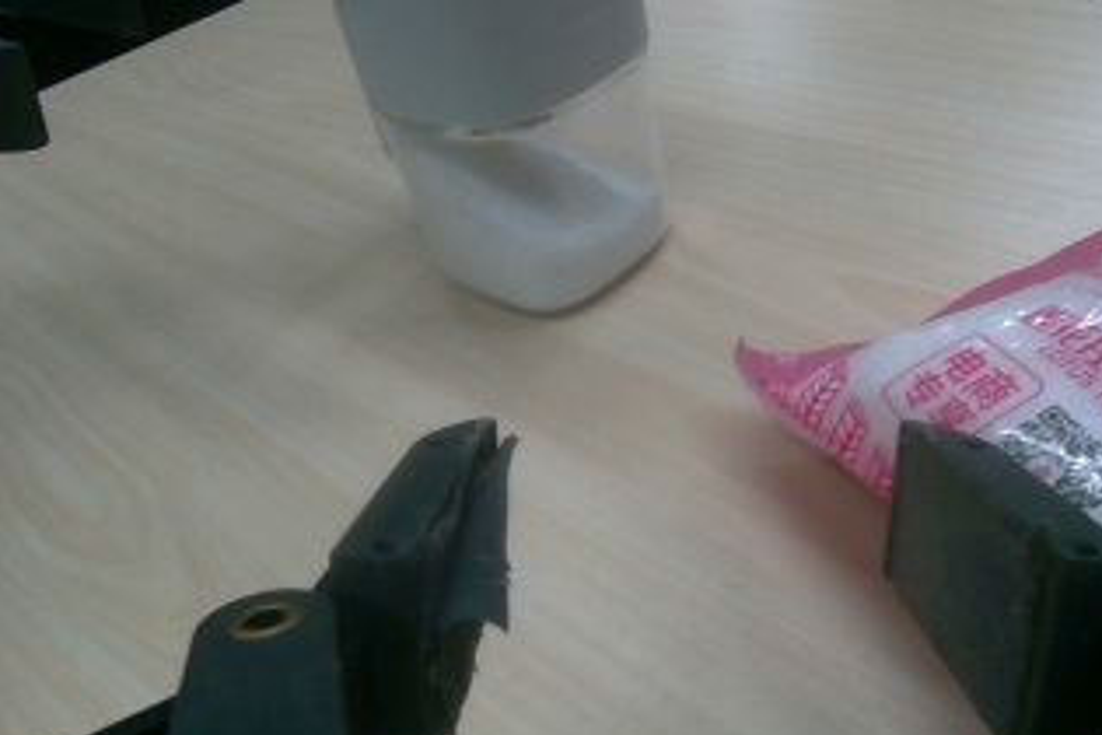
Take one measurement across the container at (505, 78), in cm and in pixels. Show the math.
True size ≈ 8.3 cm
Edges: (393, 155), (659, 155)
Size in pixels = 659 - 393 = 266 px
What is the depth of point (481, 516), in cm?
6.7
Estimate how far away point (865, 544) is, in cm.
17.7
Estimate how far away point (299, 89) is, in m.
0.419
